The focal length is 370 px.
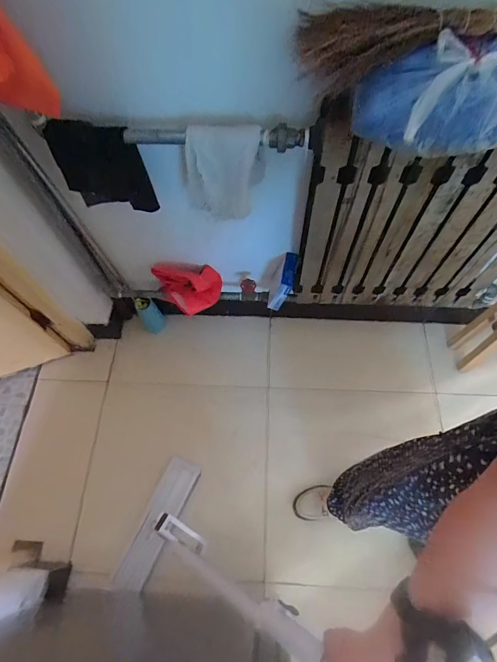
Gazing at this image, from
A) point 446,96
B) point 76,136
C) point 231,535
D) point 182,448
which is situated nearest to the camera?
point 446,96

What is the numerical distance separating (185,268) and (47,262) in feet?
1.296

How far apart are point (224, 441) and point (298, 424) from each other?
28.1 cm

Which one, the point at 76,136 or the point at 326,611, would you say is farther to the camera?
the point at 326,611

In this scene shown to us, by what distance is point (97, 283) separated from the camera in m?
1.198

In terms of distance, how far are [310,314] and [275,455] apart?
1.864ft

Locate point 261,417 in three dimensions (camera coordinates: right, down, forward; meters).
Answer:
(0.050, 0.320, 1.354)

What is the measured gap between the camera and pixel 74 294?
119.3 cm

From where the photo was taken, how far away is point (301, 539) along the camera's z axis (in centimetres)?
116.9

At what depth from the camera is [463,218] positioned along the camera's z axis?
2.662ft

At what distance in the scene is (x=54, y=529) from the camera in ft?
3.888

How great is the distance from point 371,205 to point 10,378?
138.6cm

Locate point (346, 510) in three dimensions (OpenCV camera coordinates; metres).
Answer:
(0.250, 0.458, 0.931)

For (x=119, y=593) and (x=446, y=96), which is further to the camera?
(x=119, y=593)

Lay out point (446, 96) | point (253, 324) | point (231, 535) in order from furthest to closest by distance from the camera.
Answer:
point (253, 324) > point (231, 535) > point (446, 96)

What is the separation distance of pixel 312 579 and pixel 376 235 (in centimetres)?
100.0

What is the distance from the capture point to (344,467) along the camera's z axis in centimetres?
129.4

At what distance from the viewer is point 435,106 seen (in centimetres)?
53.8

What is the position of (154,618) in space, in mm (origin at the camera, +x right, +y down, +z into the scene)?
(-262, 803, 1020)

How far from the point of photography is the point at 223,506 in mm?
1202

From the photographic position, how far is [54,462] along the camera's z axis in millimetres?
1281

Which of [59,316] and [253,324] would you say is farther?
[253,324]

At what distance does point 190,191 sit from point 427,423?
113.3 cm
